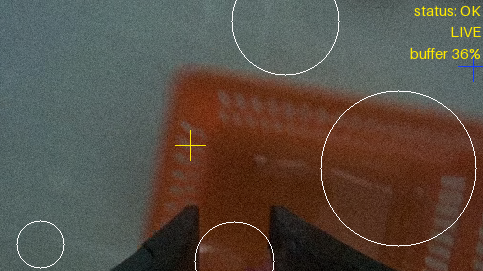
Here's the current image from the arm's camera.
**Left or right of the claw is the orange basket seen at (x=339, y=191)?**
right

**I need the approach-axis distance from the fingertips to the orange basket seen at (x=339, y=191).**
6.1 centimeters

